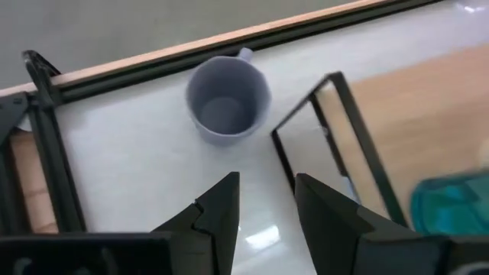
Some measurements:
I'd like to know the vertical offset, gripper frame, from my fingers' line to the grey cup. Up 0.2 centimeters.
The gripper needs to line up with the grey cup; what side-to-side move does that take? Left 3.6 centimeters.
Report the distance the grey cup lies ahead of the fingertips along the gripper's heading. Approx. 24.2 centimeters.
